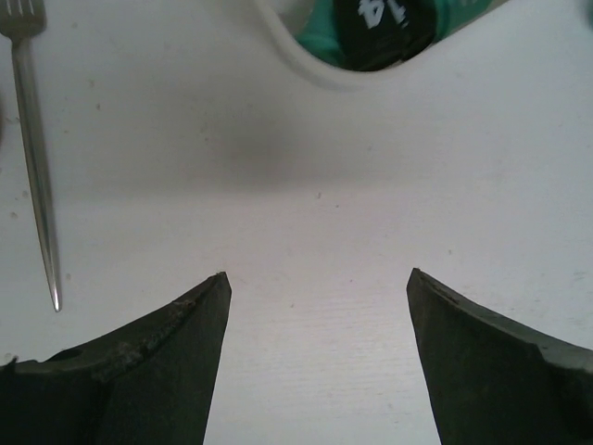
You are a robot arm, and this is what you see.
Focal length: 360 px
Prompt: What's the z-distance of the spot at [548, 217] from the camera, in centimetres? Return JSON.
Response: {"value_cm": 25.7}

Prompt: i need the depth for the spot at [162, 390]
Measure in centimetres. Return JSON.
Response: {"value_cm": 8.3}

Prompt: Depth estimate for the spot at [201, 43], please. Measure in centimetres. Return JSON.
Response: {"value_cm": 22.7}

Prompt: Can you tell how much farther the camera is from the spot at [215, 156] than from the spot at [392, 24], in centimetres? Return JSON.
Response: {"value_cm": 3.6}

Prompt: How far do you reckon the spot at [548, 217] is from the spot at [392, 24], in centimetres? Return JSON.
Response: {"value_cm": 17.4}

